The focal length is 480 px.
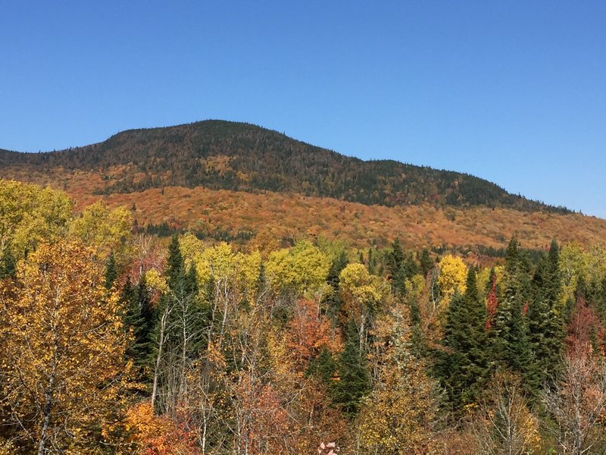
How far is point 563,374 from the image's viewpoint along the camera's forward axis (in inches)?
1534

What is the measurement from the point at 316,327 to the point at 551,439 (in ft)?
92.0

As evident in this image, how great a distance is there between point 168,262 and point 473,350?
3872 centimetres

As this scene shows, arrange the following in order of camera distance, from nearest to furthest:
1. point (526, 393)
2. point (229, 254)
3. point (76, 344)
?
1. point (76, 344)
2. point (526, 393)
3. point (229, 254)

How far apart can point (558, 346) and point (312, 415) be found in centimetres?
2868

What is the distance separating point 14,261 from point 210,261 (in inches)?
938

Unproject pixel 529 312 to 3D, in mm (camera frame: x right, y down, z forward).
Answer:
(24947, 9288, 52688)

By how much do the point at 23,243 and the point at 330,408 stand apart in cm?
3800

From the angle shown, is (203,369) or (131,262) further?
(131,262)

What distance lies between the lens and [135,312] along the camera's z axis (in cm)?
4628

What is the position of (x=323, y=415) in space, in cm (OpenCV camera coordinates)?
(157, 1465, 3744)

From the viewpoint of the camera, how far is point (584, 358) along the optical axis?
34.8 metres

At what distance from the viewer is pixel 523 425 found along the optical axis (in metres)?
28.4

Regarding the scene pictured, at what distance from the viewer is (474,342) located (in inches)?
1826

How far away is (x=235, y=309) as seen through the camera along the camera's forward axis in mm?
45594

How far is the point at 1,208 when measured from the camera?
176ft

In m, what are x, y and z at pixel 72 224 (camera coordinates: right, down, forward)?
(-28.72, -0.42, 59.66)

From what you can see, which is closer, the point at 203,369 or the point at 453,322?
the point at 203,369

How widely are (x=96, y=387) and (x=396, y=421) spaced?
15.6 m

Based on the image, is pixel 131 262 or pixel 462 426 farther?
pixel 131 262

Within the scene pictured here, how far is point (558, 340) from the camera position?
50.9m

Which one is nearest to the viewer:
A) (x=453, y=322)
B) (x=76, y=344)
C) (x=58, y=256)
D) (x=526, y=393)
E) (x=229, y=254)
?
(x=76, y=344)

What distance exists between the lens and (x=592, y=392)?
3161 cm
